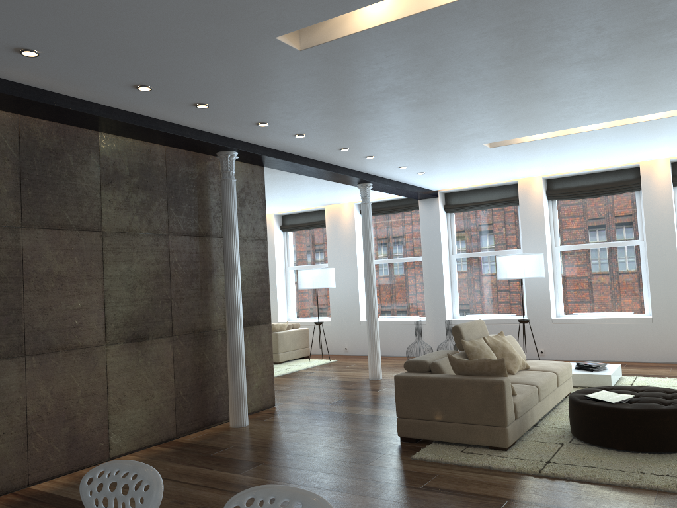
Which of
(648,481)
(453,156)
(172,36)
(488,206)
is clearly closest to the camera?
(172,36)

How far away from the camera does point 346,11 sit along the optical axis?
3384mm

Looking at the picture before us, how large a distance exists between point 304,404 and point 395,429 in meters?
1.72

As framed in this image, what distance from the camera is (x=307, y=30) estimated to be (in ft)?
12.7

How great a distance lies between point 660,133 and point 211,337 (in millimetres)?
5698

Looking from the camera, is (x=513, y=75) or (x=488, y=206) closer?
(x=513, y=75)

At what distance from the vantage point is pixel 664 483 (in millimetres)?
3831

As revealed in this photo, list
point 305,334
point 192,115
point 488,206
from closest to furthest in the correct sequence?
point 192,115 → point 488,206 → point 305,334

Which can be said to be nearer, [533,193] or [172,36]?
[172,36]

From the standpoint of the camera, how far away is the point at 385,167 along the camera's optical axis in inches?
319

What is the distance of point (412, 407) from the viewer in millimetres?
5141

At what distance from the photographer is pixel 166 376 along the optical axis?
5.70 m

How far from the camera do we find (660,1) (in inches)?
137

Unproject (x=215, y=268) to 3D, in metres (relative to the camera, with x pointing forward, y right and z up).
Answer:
(6.35, -1.34, -0.15)

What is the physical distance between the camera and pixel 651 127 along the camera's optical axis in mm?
6590

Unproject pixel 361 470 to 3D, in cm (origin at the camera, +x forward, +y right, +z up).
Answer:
(447, 18, -165)

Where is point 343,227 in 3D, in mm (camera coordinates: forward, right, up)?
(11729, 99, 536)

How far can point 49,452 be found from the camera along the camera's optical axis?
466cm

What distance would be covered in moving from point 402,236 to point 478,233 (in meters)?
1.54

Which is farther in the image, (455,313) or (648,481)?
(455,313)

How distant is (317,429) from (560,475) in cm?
247

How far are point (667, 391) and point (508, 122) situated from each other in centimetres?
294

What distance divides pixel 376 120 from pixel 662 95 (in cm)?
263
